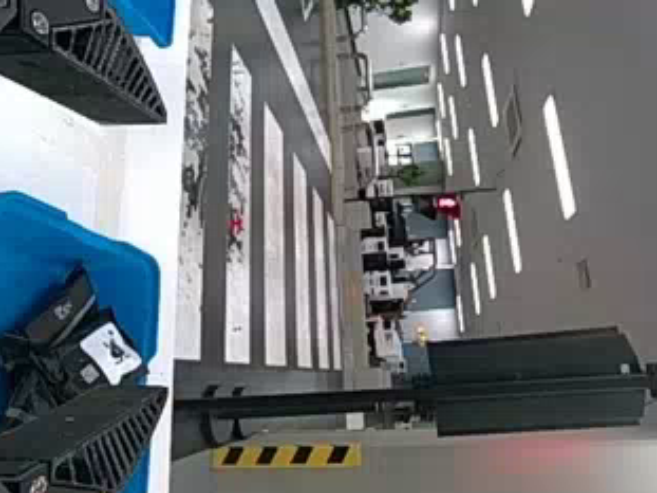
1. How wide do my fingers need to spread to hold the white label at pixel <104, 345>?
0.033 metres
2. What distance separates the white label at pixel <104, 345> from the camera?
0.464 metres
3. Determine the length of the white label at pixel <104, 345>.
0.053 metres
